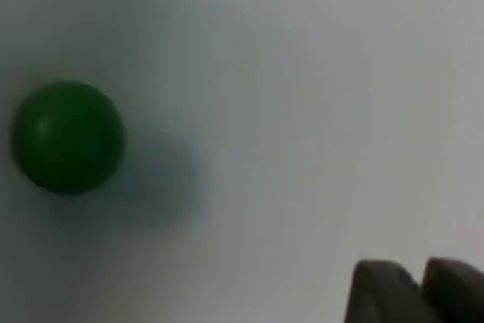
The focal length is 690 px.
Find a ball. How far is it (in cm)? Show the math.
Location: (68, 138)
Endpoints: (41, 86), (92, 188)
Size in pixels = sqrt((92 - 41)^2 + (188 - 86)^2) = 114 px
Real size: about 4.3 cm
Depth = focal length * real size / size in pixels = 690 * 4.3 / 114 = 26.0 cm
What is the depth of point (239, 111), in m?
0.298
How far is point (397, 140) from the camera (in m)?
0.301
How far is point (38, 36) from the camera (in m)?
0.297
